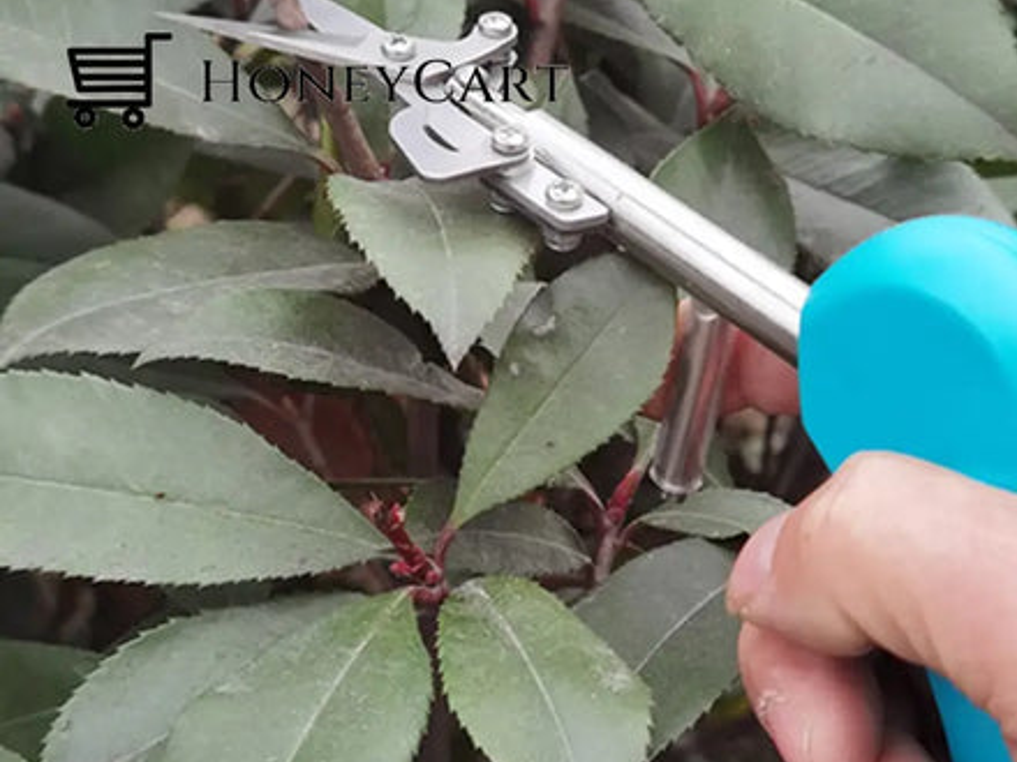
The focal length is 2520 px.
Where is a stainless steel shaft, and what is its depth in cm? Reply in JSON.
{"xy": [669, 234], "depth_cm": 45.4}
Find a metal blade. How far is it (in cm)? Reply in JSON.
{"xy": [283, 40], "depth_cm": 47.2}
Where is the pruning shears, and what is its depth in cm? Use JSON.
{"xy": [867, 384], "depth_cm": 41.6}
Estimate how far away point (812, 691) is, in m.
0.437
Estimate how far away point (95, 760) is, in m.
0.443
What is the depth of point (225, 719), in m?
0.427
